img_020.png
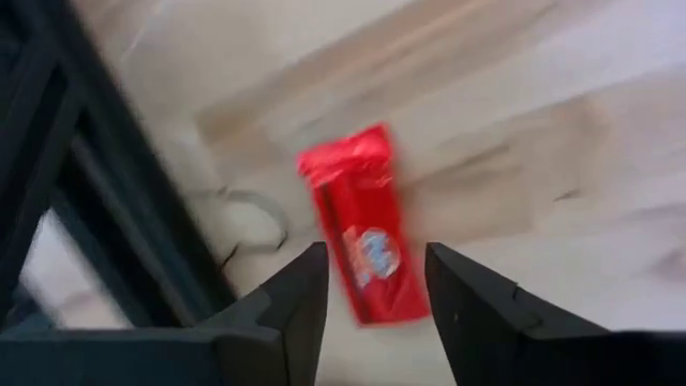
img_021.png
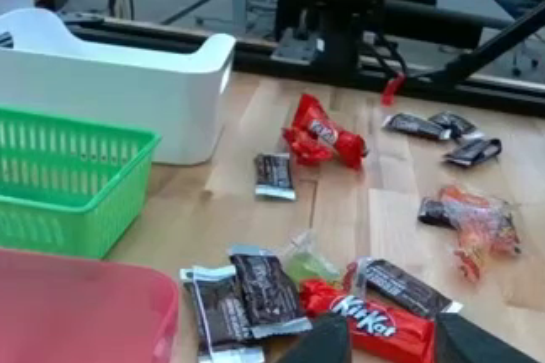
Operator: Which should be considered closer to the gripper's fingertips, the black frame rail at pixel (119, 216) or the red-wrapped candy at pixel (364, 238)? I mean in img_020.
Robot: The red-wrapped candy
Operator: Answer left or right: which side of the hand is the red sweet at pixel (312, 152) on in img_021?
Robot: Left
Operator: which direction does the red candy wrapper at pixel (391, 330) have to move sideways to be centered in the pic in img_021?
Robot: Left
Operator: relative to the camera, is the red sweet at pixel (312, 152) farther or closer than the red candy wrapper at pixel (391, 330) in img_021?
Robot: Farther
